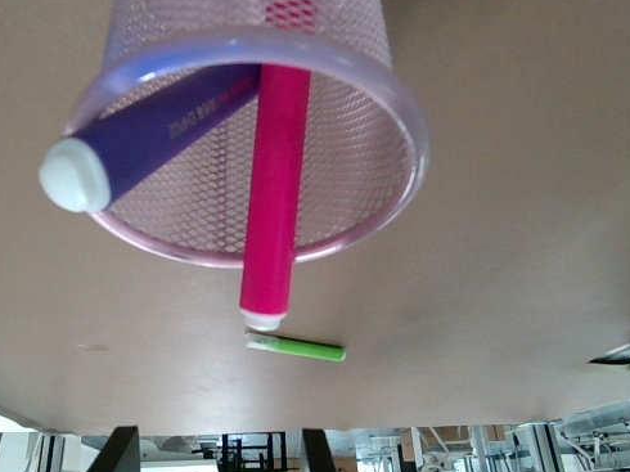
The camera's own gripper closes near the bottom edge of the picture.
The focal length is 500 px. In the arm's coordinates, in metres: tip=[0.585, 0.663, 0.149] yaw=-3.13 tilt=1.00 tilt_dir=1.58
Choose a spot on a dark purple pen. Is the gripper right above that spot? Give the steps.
Dark purple pen: pixel (163, 129)
Going straight down, the gripper lands at: (227, 107)
Error right in the image ≈ -0.009 m
Error up in the image ≈ 0.088 m (measured parallel to the ground, though from here the point appears below the landing spot)
Image right, in the arm's axes = (cos(yaw), sin(yaw)) = (cos(-3.13), sin(-3.13)) = (-1.000, -0.012)
Image up, in the arm's axes = (-sin(yaw), cos(yaw)) = (0.012, -1.000)
Move = error right * image right + error up * image up = -0.009 * (-1.000, -0.012) + 0.088 * (0.012, -1.000) = (0.010, -0.088) m
Goal = tip + move = (0.585, 0.663) + (0.010, -0.088) = (0.595, 0.575) m
Length of the move = sqrt(0.010^2 + (-0.088)^2) = 0.089 m
Lined up (within 0.02 m)? 0.089 >= 0.02, so no
